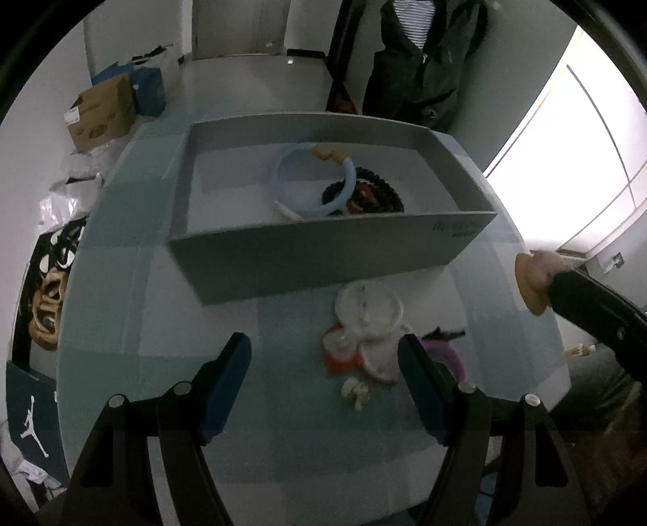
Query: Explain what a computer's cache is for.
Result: A cache keeps frequently used data close at hand so the computer can get to it faster.
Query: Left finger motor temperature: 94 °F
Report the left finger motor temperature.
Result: 94 °F
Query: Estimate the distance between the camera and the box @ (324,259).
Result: Around 12.2 cm.
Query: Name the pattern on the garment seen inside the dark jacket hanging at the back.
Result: dark and white stripes
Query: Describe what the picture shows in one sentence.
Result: A wide-angle view past two dark gripper fingers shows a cloth-covered table with an open box holding rings or bracelets, a few small items in front of it, and a hallway behind.
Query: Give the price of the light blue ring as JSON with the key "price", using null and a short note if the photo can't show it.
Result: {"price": null, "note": "can't tell from the photo"}
